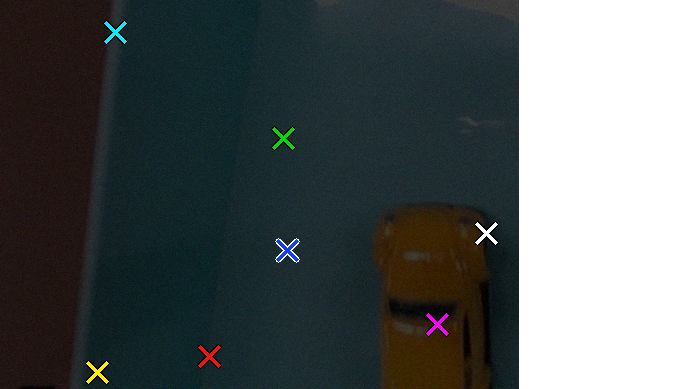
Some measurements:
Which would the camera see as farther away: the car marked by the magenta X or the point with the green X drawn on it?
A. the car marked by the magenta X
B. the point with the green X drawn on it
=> B
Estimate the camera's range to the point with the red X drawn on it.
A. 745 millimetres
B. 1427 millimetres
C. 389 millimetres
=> C
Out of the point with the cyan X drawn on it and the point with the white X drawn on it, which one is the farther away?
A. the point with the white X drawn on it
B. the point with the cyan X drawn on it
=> A
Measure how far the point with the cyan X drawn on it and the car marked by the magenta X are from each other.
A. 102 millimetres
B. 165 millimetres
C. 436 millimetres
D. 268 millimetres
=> B
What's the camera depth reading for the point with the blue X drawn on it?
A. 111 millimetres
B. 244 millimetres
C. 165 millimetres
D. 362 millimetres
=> D
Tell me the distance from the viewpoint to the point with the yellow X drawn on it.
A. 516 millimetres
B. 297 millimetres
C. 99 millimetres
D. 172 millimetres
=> B
